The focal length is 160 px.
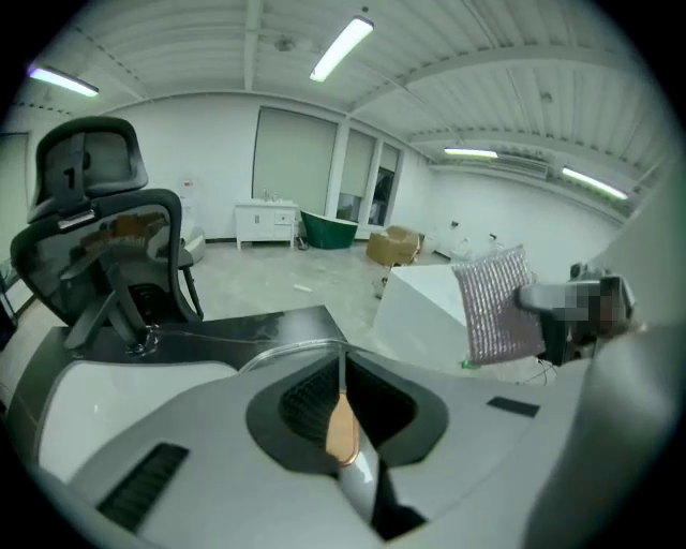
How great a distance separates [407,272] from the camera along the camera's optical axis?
1220 mm

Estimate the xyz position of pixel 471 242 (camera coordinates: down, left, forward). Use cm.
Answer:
(-83.3, -346.7, 366.1)

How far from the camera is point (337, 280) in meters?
2.14

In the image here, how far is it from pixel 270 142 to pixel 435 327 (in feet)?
12.15

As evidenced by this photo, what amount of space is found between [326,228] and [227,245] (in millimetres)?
1841

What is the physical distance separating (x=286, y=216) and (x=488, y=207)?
15.700ft

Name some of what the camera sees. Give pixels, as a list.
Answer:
- thin copper-coloured handle [341,427]

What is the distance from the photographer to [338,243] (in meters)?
3.24

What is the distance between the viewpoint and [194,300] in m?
0.65

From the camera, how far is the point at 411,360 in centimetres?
106.7

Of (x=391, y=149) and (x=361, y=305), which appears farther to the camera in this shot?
(x=391, y=149)

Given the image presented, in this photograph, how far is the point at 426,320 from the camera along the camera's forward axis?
3.106ft

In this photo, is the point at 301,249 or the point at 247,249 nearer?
the point at 247,249

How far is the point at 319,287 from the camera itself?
1.91m

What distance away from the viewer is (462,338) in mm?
728

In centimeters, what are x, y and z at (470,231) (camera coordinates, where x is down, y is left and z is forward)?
(-115.5, -344.9, 364.7)

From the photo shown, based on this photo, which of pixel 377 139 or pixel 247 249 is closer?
pixel 247 249

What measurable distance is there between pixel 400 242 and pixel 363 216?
5.001ft
